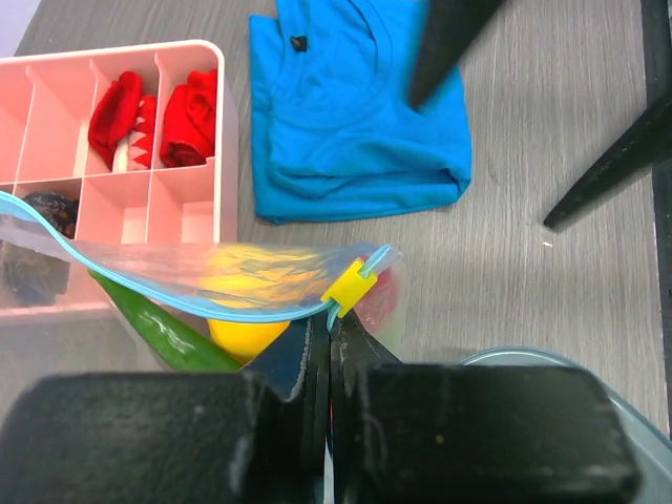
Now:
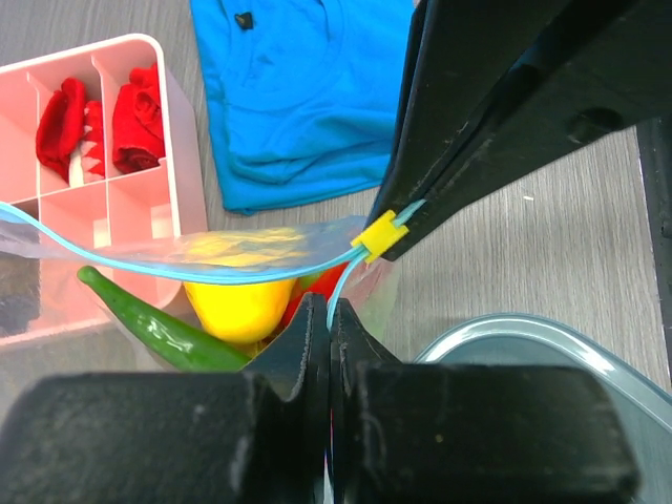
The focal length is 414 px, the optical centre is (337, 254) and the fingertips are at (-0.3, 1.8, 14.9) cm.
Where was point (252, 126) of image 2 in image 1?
[295, 140]
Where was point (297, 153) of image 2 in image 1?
[335, 172]
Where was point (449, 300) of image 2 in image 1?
[463, 332]
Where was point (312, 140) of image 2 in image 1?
[351, 161]
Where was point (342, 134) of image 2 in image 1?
[380, 160]
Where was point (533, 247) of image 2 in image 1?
[548, 291]
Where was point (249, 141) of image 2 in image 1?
[291, 154]
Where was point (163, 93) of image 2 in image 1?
[219, 98]
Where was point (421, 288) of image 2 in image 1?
[437, 316]
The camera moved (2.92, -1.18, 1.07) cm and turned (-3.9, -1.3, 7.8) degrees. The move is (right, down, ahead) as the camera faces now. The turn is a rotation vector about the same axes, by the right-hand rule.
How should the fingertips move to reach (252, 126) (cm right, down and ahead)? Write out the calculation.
Same point in image 1: (295, 140)
Lens distortion: small
With the camera's turn undone = (295, 140) rotated by (3.9, 1.3, -7.8) degrees = (286, 116)
Disparity in x = 286 - 252 = 34 px
Pixels from centre = 286 - 337 = -51 px
Depth = (focal length · move right - pixels from centre · move ahead) / disparity = (414 · 2.92 - (-51) · 1.07) / 34 = (1208.88 - (-54.57)) / 34 = 1263.45 / 34 = 37.2 cm
Right of the camera = (x - centre x) · depth / focal length = (252 - 337) · 37.2 / 414 = -7.6 cm
Down from the camera = (y - centre y) · depth / focal length = (126 - 254) · 37.2 / 414 = -11.5 cm
Offset = (right, down, depth) - fingertips = (-7.6, -11.5, 37.2) - (-0.3, 1.8, 14.9) = (-7.3, -13.3, 22.3) cm
Between the fingers? no
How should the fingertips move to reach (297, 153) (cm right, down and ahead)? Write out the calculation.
Same point in image 1: (335, 172)
Lens distortion: small
With the camera's turn undone = (335, 172) rotated by (3.9, 1.3, -7.8) degrees = (331, 143)
Disparity in x = 331 - 297 = 34 px
Pixels from centre = 331 - 337 = -6 px
Depth = (focal length · move right - pixels from centre · move ahead) / disparity = (414 · 2.92 - (-6) · 1.07) / 34 = (1208.88 - (-6.42)) / 34 = 1215.3 / 34 = 35.7 cm
Right of the camera = (x - centre x) · depth / focal length = (297 - 337) · 35.7 / 414 = -3.4 cm
Down from the camera = (y - centre y) · depth / focal length = (153 - 254) · 35.7 / 414 = -8.7 cm
Offset = (right, down, depth) - fingertips = (-3.4, -8.7, 35.7) - (-0.3, 1.8, 14.9) = (-3.1, -10.5, 20.8) cm
Between the fingers? no
